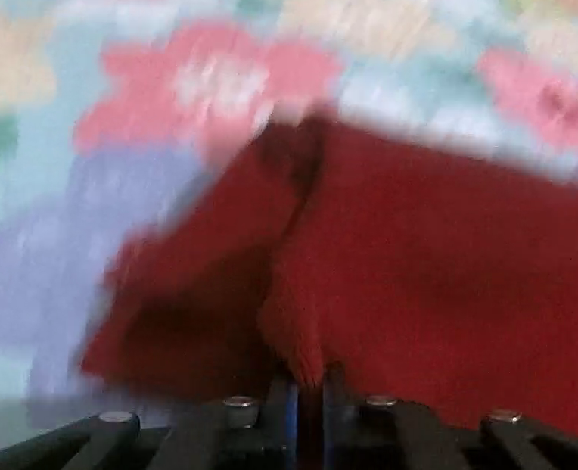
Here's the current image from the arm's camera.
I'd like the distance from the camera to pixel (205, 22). approximately 15.3 in
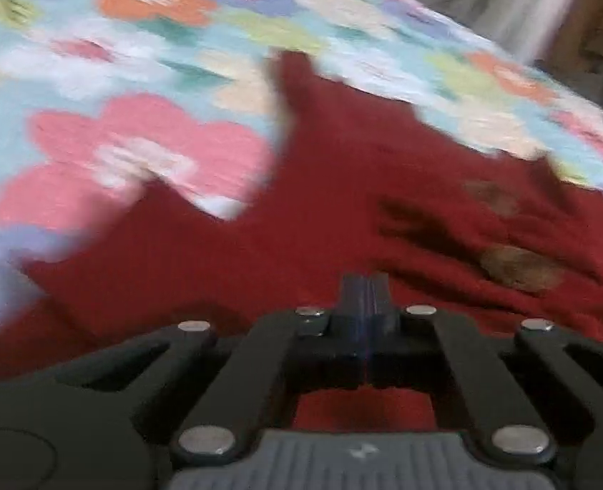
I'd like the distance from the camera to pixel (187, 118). approximately 13.8 in
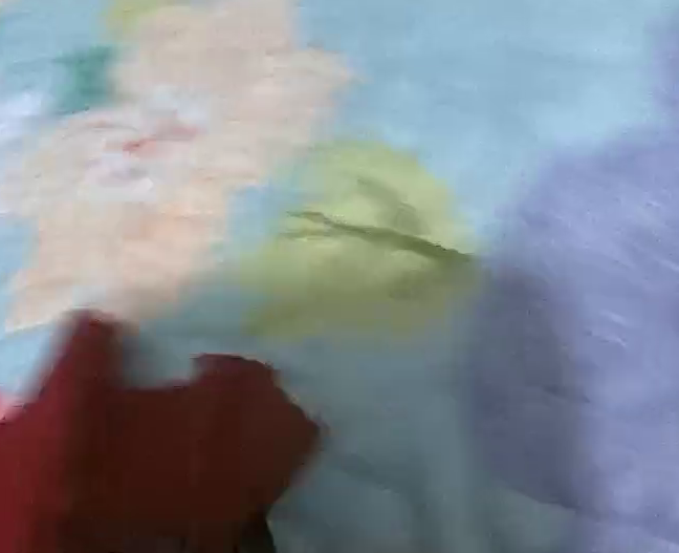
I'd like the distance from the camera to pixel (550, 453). approximately 5.4 in
